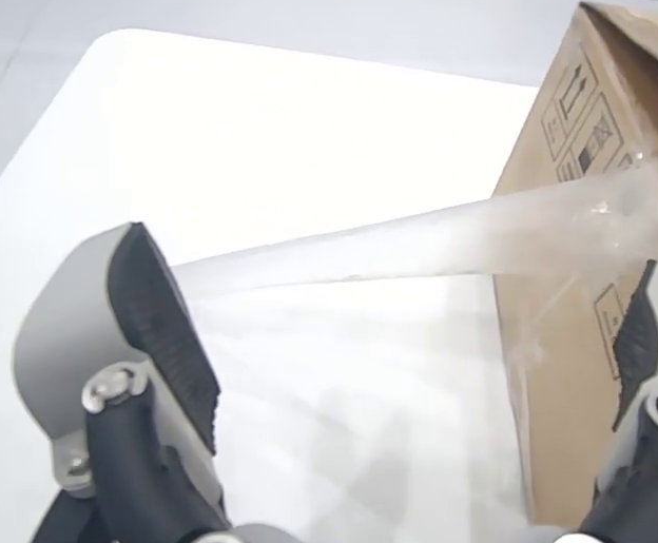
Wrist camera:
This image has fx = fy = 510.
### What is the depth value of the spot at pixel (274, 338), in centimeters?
Estimated at 29.6 cm.

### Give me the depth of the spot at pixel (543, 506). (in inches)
Depth: 8.9 in.

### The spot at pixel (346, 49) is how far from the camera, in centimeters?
The camera is 148.9 cm from the spot at pixel (346, 49).

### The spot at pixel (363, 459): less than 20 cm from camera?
No.

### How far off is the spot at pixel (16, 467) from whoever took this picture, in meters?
0.254 m.

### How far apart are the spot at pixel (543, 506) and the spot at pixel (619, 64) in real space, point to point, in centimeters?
Straight line: 19.6 cm.

